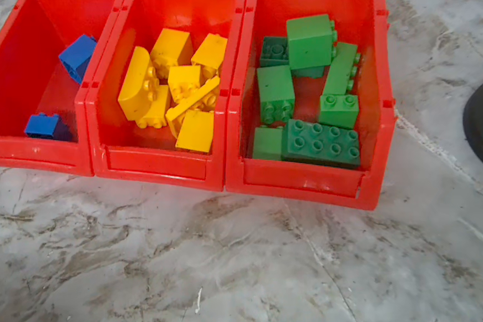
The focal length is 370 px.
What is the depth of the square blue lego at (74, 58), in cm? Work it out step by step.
True size: about 4.6 cm
Endpoints: (68, 73), (84, 35)
Size in pixels = sqrt((84 - 68)^2 + (73 - 35)^2) = 41 px
Depth = focal length * true size / size in pixels = 370 * 4.6 / 41 = 41.5 cm
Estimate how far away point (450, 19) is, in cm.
39.8
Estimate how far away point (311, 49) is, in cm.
33.8
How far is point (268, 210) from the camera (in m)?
0.328
